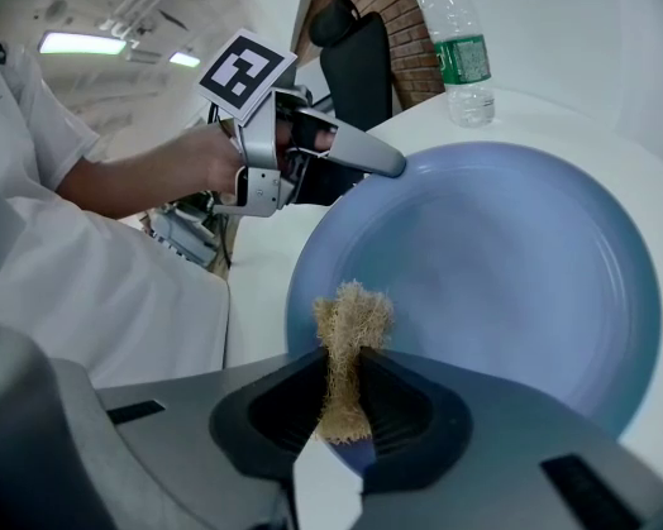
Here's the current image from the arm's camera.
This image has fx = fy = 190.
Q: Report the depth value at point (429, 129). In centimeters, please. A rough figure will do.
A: 23 centimeters
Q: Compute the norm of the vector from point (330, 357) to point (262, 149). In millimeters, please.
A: 145 millimeters
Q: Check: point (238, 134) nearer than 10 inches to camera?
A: yes
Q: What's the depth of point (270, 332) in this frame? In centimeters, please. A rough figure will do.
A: 19 centimeters
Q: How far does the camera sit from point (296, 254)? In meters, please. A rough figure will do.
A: 0.24 meters
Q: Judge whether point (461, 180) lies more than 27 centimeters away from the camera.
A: no
